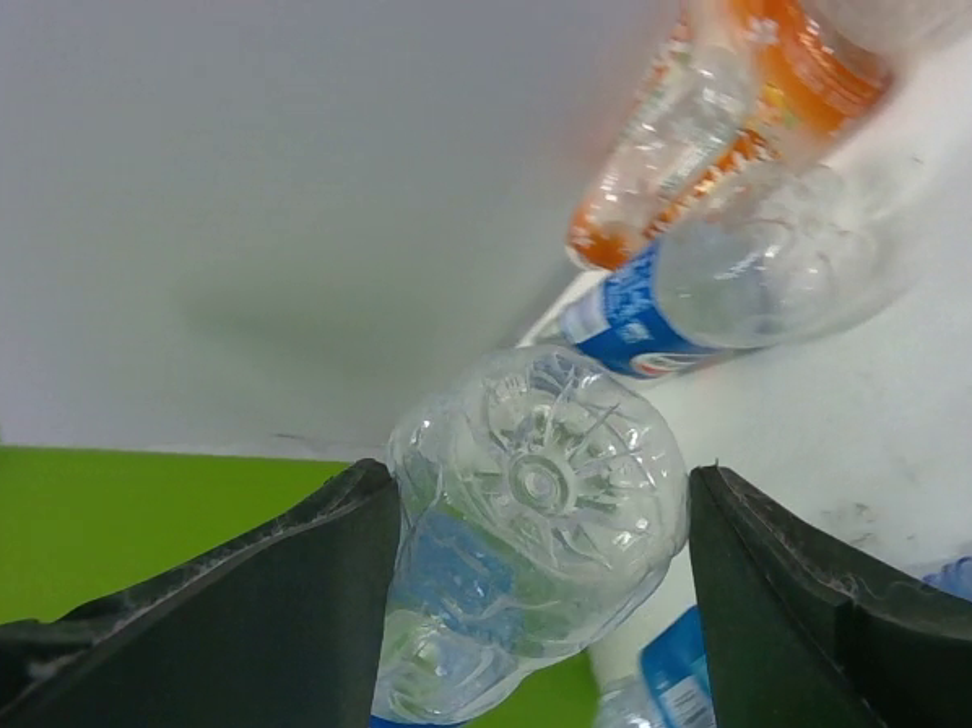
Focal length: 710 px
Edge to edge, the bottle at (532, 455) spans 0.053m.
